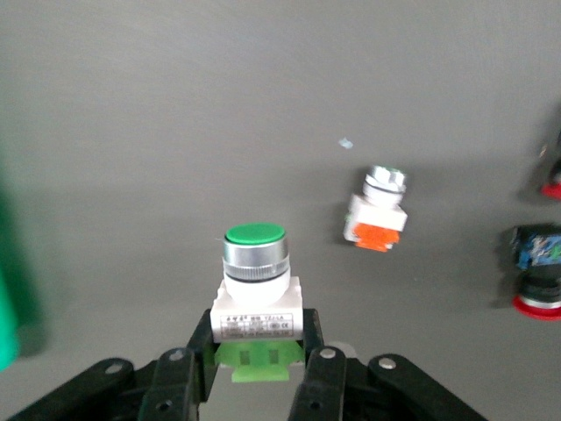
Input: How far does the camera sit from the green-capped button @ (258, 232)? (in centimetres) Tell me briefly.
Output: Looking through the camera, the green-capped button @ (258, 232) is about 14.5 cm away.
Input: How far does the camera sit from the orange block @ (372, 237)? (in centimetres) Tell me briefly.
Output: Looking through the camera, the orange block @ (372, 237) is about 26.5 cm away.
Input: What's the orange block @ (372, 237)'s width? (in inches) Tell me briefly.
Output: Width-wise, the orange block @ (372, 237) comes in at 0.7 in.
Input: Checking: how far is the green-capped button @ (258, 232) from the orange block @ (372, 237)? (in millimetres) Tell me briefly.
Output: The Euclidean distance from the green-capped button @ (258, 232) to the orange block @ (372, 237) measures 144 mm.
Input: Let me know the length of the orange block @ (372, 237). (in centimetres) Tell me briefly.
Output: Lengthwise, the orange block @ (372, 237) comes in at around 3.3 cm.
